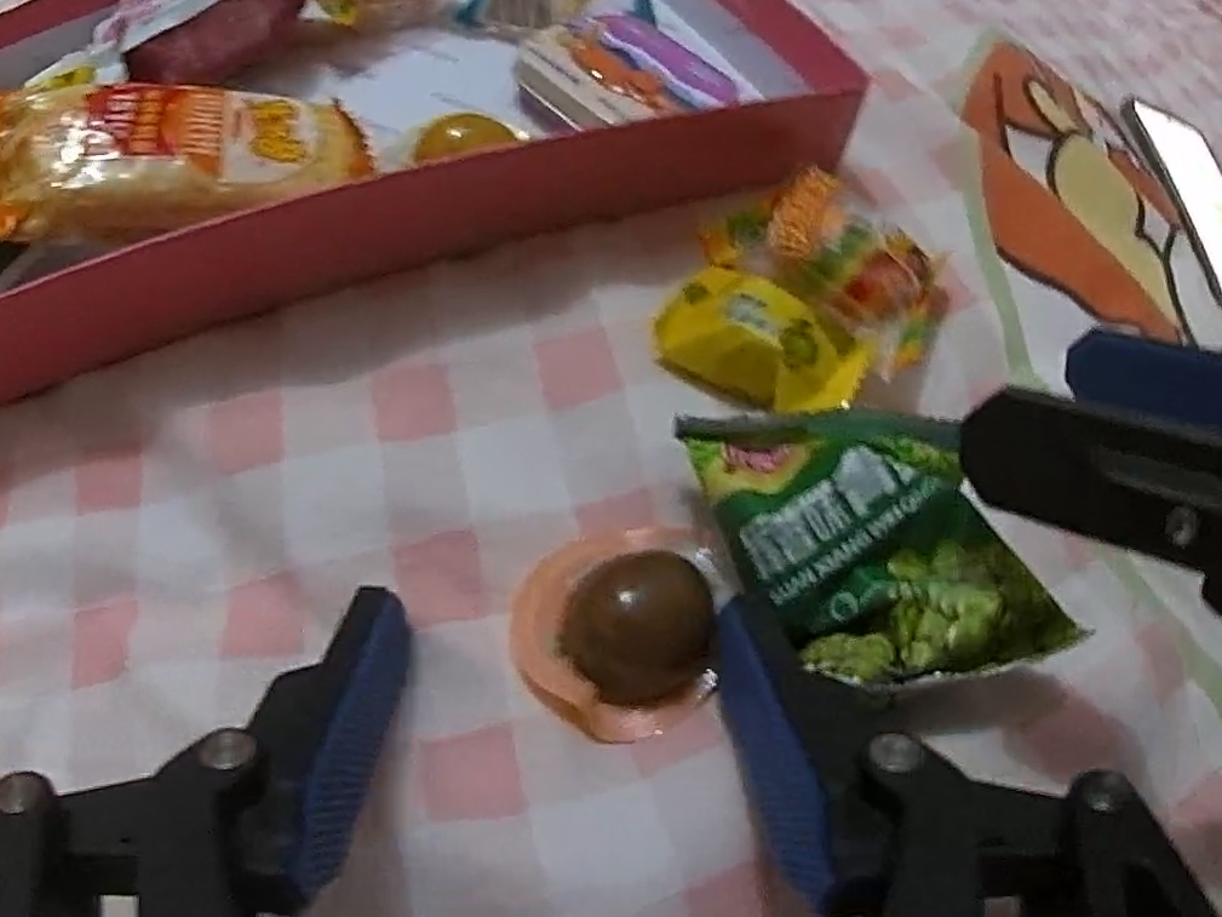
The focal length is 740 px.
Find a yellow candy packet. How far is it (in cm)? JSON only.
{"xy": [744, 340], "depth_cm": 14.4}
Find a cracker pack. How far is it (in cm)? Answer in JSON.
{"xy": [150, 159], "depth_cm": 13.1}
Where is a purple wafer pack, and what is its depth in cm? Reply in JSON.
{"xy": [653, 57], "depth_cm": 19.0}
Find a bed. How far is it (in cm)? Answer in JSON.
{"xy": [223, 462], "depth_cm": 13.7}
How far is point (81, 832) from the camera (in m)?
0.065
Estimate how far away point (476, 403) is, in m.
0.148
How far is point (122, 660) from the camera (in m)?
0.114
